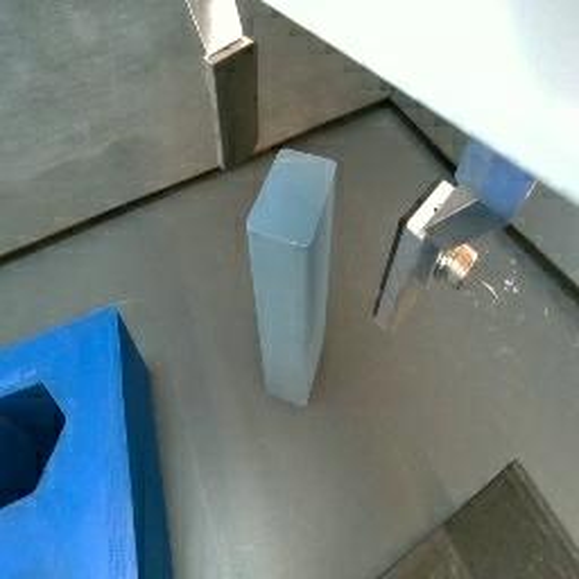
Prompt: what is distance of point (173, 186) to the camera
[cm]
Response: 30.4 cm.

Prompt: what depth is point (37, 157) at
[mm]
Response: 263 mm.

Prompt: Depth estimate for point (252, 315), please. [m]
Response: 0.238 m.

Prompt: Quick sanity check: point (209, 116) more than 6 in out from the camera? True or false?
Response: True.

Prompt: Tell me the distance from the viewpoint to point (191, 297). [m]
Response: 0.247 m.

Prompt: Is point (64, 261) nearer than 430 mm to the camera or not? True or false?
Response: True.

